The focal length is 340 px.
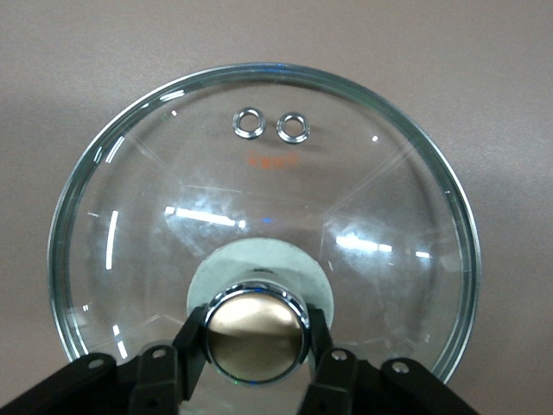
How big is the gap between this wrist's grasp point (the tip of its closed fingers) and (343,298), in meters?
0.07

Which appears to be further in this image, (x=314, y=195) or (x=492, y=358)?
(x=492, y=358)

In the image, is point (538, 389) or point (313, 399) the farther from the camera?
point (538, 389)

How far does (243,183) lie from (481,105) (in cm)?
14.4

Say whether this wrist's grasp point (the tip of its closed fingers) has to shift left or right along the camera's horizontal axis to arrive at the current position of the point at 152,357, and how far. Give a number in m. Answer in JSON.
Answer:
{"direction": "left", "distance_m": 0.033}

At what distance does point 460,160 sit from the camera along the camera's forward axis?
19.7 cm

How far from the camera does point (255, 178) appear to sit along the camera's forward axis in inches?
7.57

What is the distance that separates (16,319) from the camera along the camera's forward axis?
0.22 m

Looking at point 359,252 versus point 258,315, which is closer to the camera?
point 258,315

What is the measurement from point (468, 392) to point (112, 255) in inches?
9.85

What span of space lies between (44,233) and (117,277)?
0.182 ft

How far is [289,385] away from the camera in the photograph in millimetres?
225

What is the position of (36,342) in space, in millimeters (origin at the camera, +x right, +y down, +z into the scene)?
(-163, 89, 224)

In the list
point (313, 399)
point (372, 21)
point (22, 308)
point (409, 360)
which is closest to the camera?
point (313, 399)

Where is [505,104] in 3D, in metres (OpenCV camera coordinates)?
(0.130, -0.061, 0.190)

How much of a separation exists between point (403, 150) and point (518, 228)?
3.54 inches

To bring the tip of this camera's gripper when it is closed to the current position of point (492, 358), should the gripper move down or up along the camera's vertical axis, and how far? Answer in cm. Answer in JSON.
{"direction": "down", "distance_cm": 3.5}

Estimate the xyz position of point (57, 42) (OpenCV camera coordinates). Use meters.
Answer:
(-0.125, -0.095, 0.187)

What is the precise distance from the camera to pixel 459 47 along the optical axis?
185mm

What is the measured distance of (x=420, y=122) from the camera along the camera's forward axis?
19.3 centimetres

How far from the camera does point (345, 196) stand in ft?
0.63

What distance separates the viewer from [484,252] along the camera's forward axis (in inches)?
8.14

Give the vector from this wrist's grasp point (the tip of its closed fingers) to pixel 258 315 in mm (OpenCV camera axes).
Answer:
(2, -22, -36)

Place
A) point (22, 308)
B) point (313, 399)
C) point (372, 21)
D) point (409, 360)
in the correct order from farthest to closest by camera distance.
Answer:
point (22, 308), point (372, 21), point (409, 360), point (313, 399)

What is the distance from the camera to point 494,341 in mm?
218

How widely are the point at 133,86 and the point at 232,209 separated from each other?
9.0cm
